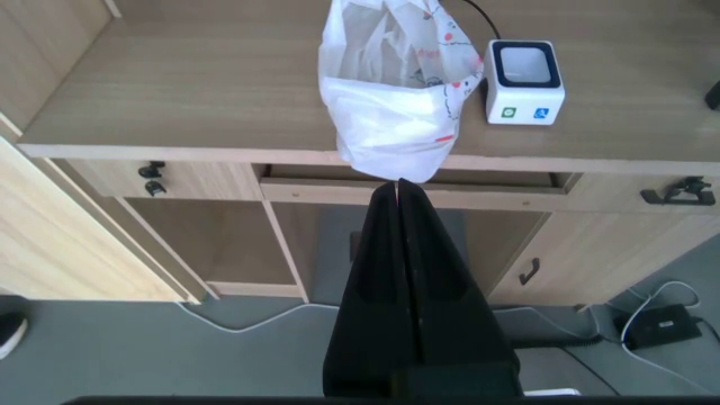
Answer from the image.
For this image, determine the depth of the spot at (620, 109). 0.576 meters
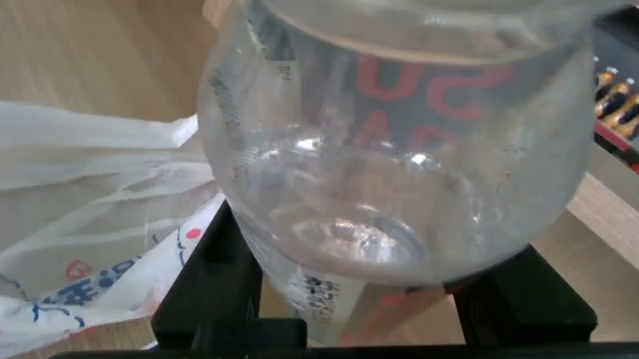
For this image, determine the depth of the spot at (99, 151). 0.340 meters
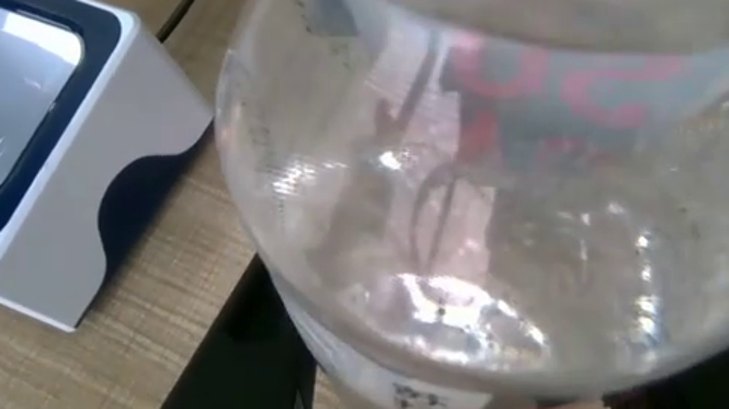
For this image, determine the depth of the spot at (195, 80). 0.242 meters
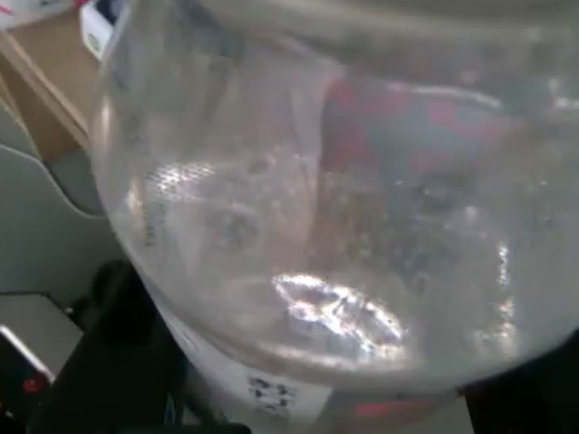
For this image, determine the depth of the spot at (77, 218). 1.199 meters
